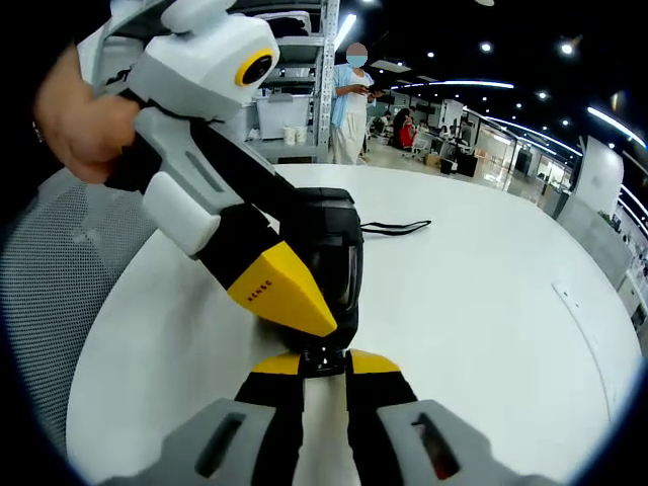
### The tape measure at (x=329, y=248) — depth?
~10.3 cm.

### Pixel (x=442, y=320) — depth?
~15.5 cm.

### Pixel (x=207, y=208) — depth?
~6.1 cm.

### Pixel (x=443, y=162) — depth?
~340.6 cm.

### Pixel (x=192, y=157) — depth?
~7.0 cm.

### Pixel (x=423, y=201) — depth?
~35.8 cm.

